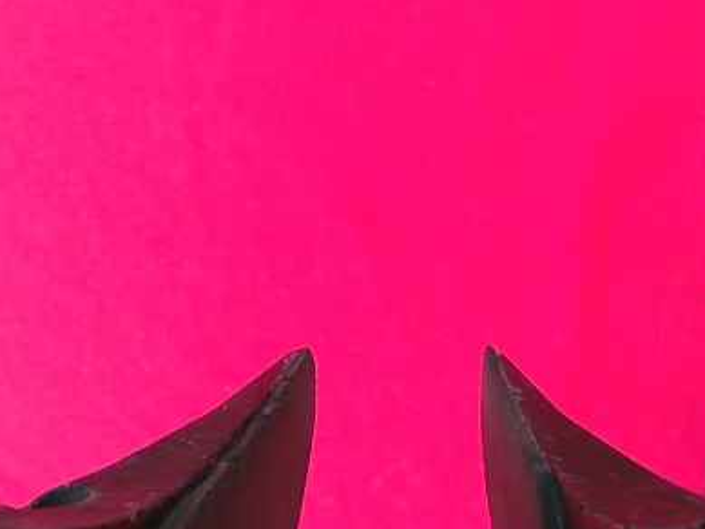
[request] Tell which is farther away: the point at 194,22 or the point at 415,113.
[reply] point at 194,22
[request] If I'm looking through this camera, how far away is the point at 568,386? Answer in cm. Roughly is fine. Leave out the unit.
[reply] 21
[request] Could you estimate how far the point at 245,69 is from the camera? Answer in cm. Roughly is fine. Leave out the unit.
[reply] 25
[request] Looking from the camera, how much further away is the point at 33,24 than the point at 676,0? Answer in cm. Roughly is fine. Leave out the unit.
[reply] 14
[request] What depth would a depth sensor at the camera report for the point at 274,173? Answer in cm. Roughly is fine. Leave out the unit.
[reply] 25
